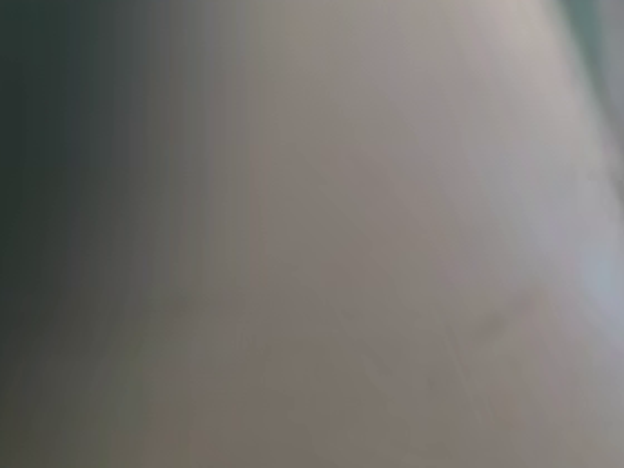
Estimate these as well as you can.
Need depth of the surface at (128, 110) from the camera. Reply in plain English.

That's 0.141 m.

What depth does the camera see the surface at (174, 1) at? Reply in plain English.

0.145 m from the camera.

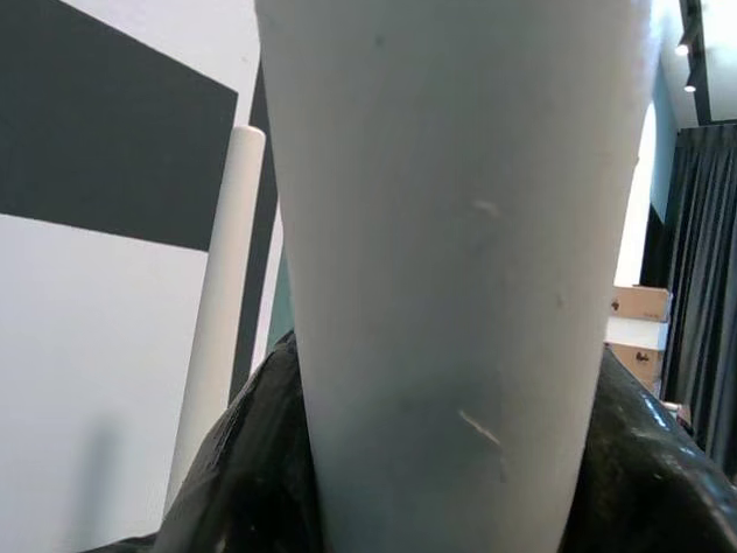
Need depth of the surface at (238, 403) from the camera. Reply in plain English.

That's 0.066 m.

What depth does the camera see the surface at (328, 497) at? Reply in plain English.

0.063 m from the camera.

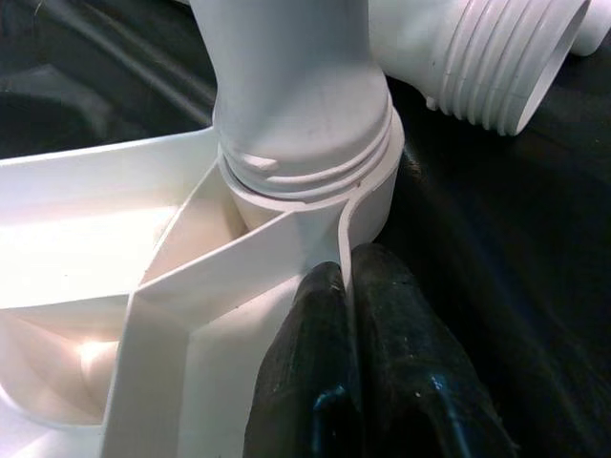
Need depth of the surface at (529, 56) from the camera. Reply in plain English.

That's 0.110 m.

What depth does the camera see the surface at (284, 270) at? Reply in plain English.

0.122 m from the camera.

